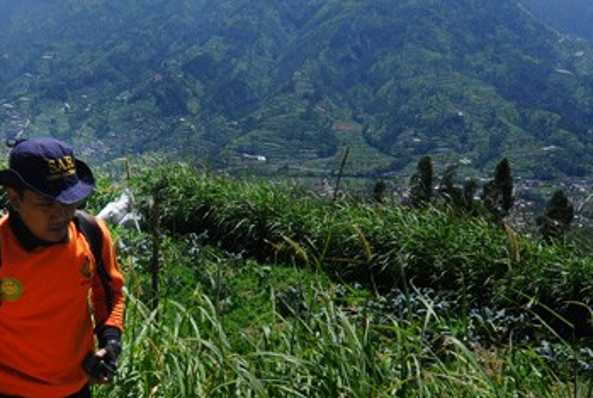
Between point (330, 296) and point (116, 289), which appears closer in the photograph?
point (116, 289)

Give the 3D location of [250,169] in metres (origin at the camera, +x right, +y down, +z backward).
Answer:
(-0.91, -0.52, -13.51)

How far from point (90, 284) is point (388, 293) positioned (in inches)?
266

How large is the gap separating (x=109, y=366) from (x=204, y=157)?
9864 millimetres

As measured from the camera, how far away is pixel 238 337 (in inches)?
190

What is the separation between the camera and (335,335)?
149 inches

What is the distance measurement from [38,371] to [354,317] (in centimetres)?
237

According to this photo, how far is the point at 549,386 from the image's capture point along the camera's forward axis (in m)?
3.68

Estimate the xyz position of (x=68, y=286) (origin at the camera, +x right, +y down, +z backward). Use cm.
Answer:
(-97, 37, -290)

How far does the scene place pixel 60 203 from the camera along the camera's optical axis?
8.82ft

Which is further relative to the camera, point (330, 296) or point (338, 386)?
point (330, 296)

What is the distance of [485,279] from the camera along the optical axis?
923 cm

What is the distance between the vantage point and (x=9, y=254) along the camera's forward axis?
2802mm

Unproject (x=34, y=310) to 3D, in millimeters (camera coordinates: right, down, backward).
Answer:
(-1096, 464, -2830)

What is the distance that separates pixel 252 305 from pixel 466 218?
361 cm

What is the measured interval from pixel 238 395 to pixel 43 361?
49.6 inches

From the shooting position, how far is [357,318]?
14.0 ft

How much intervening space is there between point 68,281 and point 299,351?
1.59m

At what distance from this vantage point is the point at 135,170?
44.4 ft

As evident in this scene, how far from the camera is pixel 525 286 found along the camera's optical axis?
8846 millimetres
